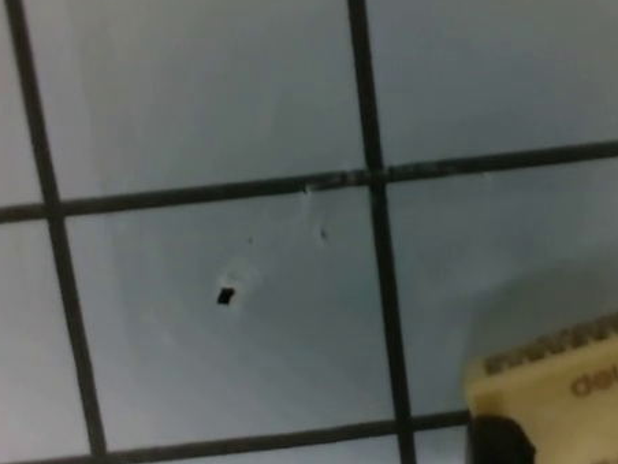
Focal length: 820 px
Q1. More than 300 millimeters between the camera and the eraser? Write 'None' for anything that's not in the picture.
A1. no

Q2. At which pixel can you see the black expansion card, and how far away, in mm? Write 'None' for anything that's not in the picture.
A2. None

Q3. What distance is pixel (163, 241) from the camera at? No need to be exact.
A3. about 125 millimeters

